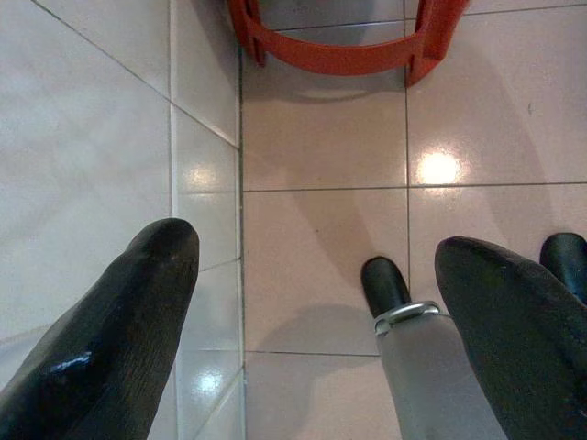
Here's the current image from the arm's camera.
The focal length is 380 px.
depth check: point (567, 108) beyond point (200, 110)? yes
Looking at this photo, what's the depth of point (76, 225)? It's about 26.6 centimetres away.
Distance of point (513, 45) from the lens? Around 59.8 centimetres.
Need depth of point (489, 174) from the camera. That's 60.5 centimetres.
Tell me the distance from the viewpoint to point (297, 212). Point (297, 212) sits about 65.3 centimetres away.
How far back from the lens is point (394, 189)? Looks like 62.8 centimetres.
Distance from point (567, 108) to point (394, 189)? I'd say 29.3 centimetres.
